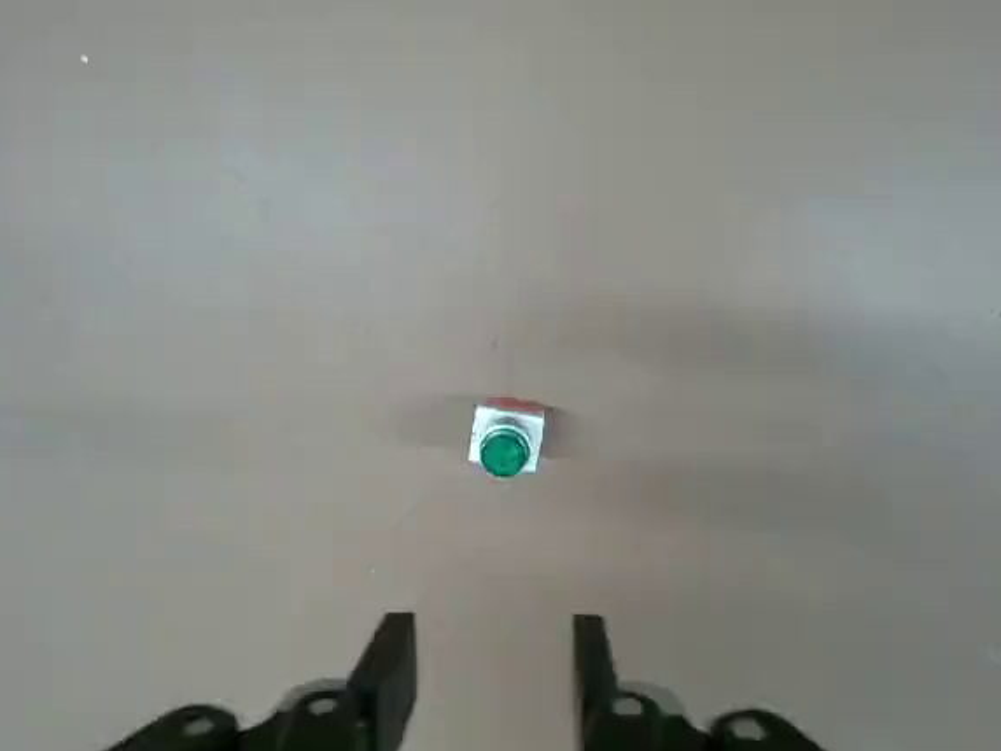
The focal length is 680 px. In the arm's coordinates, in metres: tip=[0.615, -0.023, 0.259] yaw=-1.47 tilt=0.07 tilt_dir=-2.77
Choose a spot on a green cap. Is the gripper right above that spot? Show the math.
Green cap: at (506, 449)
Where the gripper would land: (513, 459)
Gap right in the image ~ -0.004 m
Gap up in the image ~ 0.004 m
Image right, in the arm's axes = (cos(yaw), sin(yaw)) = (cos(-1.47), sin(-1.47)) = (0.101, -0.995)
Image up, in the arm's axes = (-sin(yaw), cos(yaw)) = (0.995, 0.101)
Move = gap right * image right + gap up * image up = -0.004 * (0.101, -0.995) + 0.004 * (0.995, 0.101) = (0.004, 0.004) m
Target = tip + move = (0.615, -0.023) + (0.004, 0.004) = (0.619, -0.019) m
Distance to move = sqrt(0.004**2 + 0.004**2) = 0.006 m
Lined up (within 0.02 m)? 0.006 < 0.02, so yes
